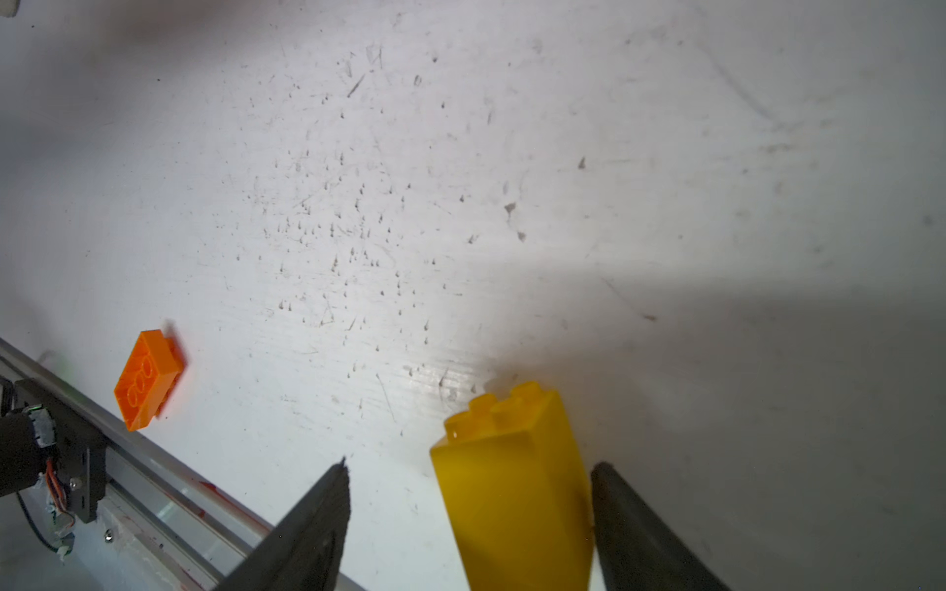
If the orange plate at <148, 378> were dragged vertically to the bottom of the photo, would the bottom-left quarter contain it?
Options: yes | no
Answer: yes
From the middle of the image, which direction, right or left, should a sideways sweep go so that it reaches the border having never met the orange plate at <148, 378>?
Options: left | right
Answer: right
